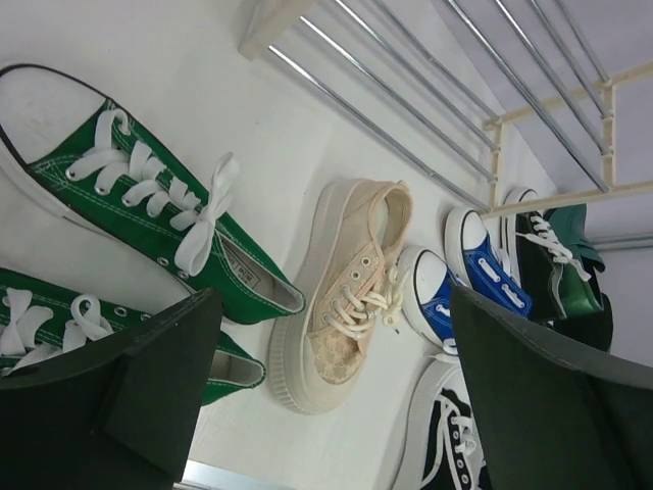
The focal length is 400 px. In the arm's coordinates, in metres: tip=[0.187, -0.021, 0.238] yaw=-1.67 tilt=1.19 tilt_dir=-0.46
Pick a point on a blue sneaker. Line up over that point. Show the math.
Blue sneaker: pixel (432, 281)
Going straight down, the gripper lands at: (152, 308)
Gap right in the picture ≈ 0.313 m
Gap up in the picture ≈ 0.037 m
Picture right, in the arm's axes = (cos(yaw), sin(yaw)) = (cos(-1.67), sin(-1.67)) = (-0.099, -0.995)
Picture up, in the arm's axes = (-sin(yaw), cos(yaw)) = (0.995, -0.099)
Move = gap right * picture right + gap up * picture up = 0.313 * (-0.099, -0.995) + 0.037 * (0.995, -0.099) = (0.006, -0.315) m
Target = tip + move = (0.187, -0.021) + (0.006, -0.315) = (0.193, -0.336) m
Distance to move = sqrt(0.006^2 + (-0.315)^2) = 0.315 m
Lined up already (within 0.02 m)? 0.315 >= 0.02, so no
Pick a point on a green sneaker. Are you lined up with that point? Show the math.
Green sneaker: pixel (80, 155)
Going straight down, the gripper lands at: (152, 308)
Gap right in the picture ≈ -0.066 m
Gap up in the picture ≈ 0.098 m
Picture right, in the arm's axes = (cos(yaw), sin(yaw)) = (cos(-1.67), sin(-1.67)) = (-0.099, -0.995)
Picture up, in the arm's axes = (-sin(yaw), cos(yaw)) = (0.995, -0.099)
Move = gap right * picture right + gap up * picture up = -0.066 * (-0.099, -0.995) + 0.098 * (0.995, -0.099) = (0.104, 0.056) m
Target = tip + move = (0.187, -0.021) + (0.104, 0.056) = (0.291, 0.035) m
Distance to move = sqrt(0.104^2 + 0.056^2) = 0.118 m
Lined up (within 0.02 m)? 0.118 >= 0.02, so no
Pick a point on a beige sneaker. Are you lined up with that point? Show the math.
Beige sneaker: pixel (350, 285)
Going straight down, the gripper lands at: (152, 308)
Gap right in the picture ≈ 0.155 m
Gap up in the picture ≈ 0.022 m
Picture right, in the arm's axes = (cos(yaw), sin(yaw)) = (cos(-1.67), sin(-1.67)) = (-0.099, -0.995)
Picture up, in the arm's axes = (-sin(yaw), cos(yaw)) = (0.995, -0.099)
Move = gap right * picture right + gap up * picture up = 0.155 * (-0.099, -0.995) + 0.022 * (0.995, -0.099) = (0.007, -0.156) m
Target = tip + move = (0.187, -0.021) + (0.007, -0.156) = (0.194, -0.177) m
Distance to move = sqrt(0.007^2 + (-0.156)^2) = 0.156 m
Lined up (within 0.02 m)? 0.156 >= 0.02, so no
